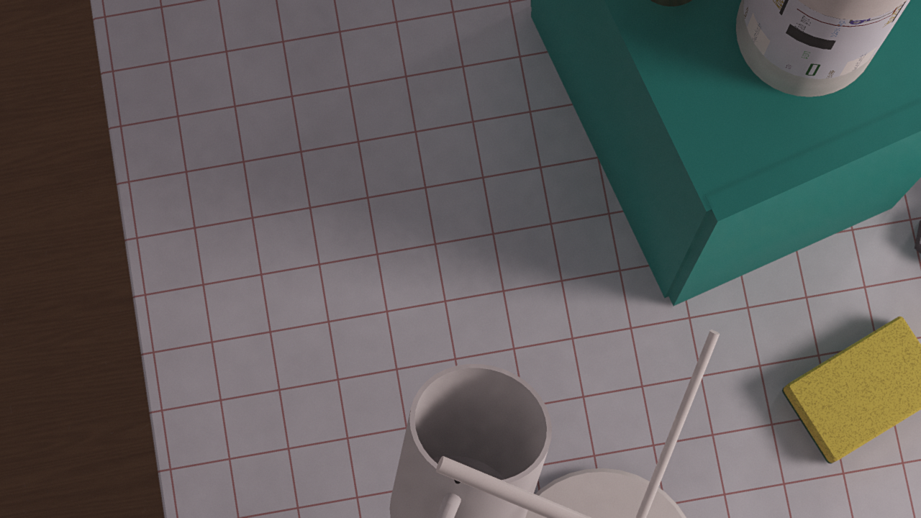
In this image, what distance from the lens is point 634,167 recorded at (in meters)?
1.37

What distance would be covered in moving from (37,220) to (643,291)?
3.897 feet

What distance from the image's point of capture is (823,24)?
3.452ft

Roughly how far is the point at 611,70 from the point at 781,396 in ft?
1.09

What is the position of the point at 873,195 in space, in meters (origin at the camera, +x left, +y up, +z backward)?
(-0.296, 0.046, -1.379)

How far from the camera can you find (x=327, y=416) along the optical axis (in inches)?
58.40

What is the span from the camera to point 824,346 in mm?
1484

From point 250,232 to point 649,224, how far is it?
0.32 metres

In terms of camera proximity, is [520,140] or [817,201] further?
[520,140]

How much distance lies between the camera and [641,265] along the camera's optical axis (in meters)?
1.50

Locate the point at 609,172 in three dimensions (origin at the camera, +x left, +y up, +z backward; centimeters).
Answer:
(-11.5, 6.7, -149.2)

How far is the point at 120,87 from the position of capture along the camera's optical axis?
153.6 cm

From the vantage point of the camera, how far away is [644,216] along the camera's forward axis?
1419 millimetres

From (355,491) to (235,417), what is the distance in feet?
0.36

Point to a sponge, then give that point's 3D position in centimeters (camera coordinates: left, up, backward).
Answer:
(860, 391), at (-30.0, -9.9, -144.9)

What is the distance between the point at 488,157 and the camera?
151.8cm

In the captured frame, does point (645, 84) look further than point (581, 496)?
No
